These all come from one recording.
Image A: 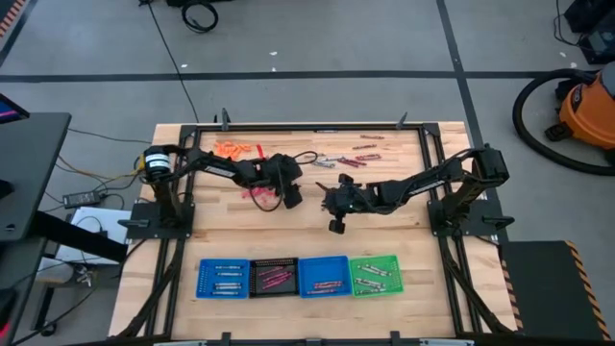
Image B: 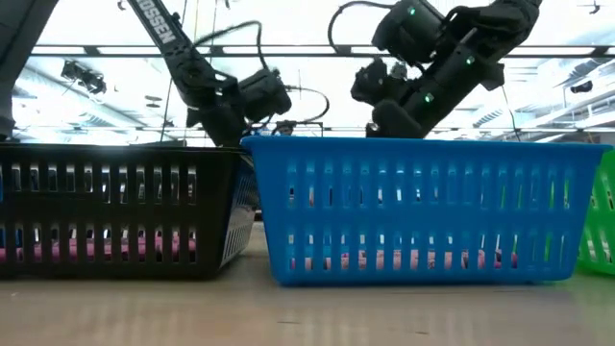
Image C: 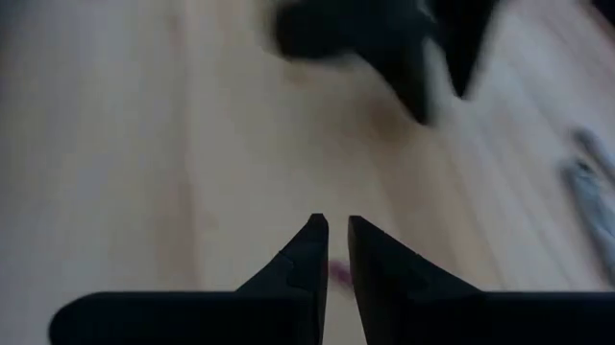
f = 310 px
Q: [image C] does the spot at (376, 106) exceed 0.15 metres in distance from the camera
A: yes
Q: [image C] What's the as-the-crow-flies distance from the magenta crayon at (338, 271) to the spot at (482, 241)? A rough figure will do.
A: approx. 0.09 metres
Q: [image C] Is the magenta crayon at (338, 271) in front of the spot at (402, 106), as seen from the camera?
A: yes
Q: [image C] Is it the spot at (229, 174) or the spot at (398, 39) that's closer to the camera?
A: the spot at (398, 39)
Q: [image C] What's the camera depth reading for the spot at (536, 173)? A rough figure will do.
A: approx. 0.21 metres
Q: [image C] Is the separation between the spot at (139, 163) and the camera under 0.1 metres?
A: no
